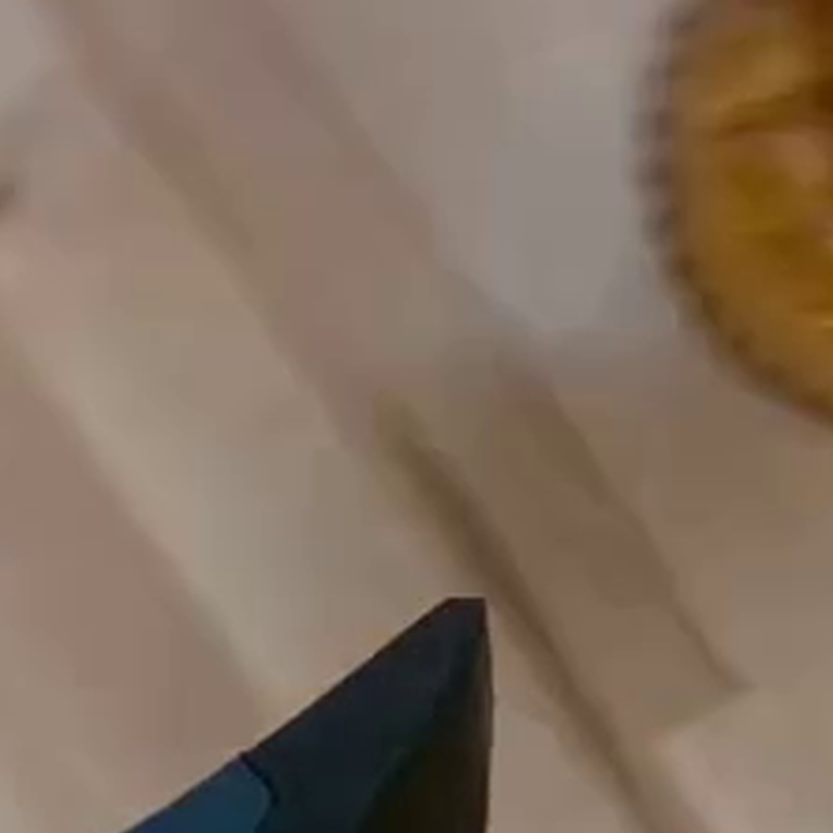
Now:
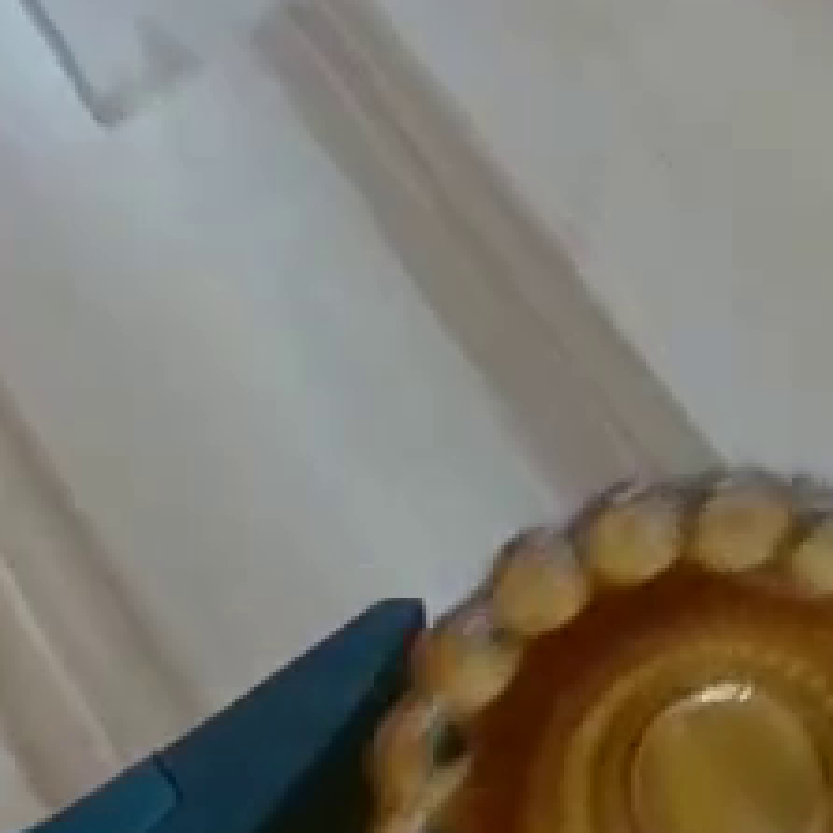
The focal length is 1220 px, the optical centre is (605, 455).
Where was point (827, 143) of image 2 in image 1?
out of view
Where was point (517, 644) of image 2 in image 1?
moved
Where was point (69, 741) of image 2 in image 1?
[146, 53]
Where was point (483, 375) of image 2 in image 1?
out of view
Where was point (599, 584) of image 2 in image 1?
moved
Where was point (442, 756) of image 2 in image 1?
moved
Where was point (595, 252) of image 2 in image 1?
out of view
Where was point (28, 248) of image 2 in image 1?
out of view
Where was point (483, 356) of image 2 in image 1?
out of view
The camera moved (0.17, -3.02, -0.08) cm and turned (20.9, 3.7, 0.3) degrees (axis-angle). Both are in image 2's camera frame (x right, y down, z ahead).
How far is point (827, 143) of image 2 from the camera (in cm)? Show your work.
Same point in image 1: out of view, so can't triangulate
Depth by eye ≈ 16.0 cm
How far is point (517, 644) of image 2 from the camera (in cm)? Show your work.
Same point in image 1: it moved, so can't triangulate
Depth by eye ≈ 8.1 cm
